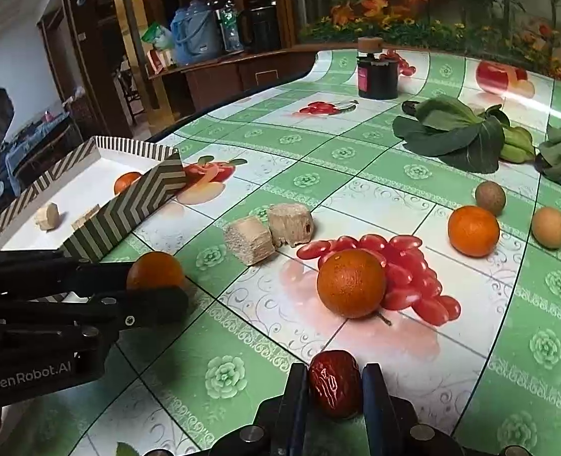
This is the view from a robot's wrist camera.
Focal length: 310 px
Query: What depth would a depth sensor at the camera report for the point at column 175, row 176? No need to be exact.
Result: 27 centimetres
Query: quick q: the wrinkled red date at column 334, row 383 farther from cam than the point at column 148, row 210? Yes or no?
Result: No
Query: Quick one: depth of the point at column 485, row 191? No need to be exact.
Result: 17 centimetres
